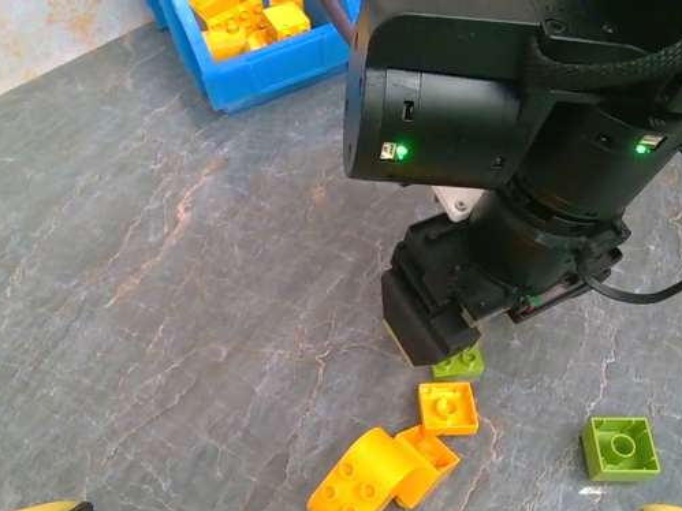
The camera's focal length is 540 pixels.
To protect a centred gripper from the orange square, on which side should a bumper pad go, right or left?
Answer:
right
With the gripper at the image centre, which of its sides is less likely to bump the orange square, right or left?
Answer:
left
If the green square brick at (621, 447) were in the middle of the frame, which direction, right or left, would the camera turn to put the orange curved brick at (362, 485) there instead?
Answer:
left
Starting at the green square brick at (621, 447) in the picture, which direction, left or right, leads horizontally to the orange curved brick at (362, 485)?
Answer:
left
If the photo is revealed on screen with a downward wipe, which of the orange curved brick at (362, 485) or the orange square shows up first?
Answer:
the orange square
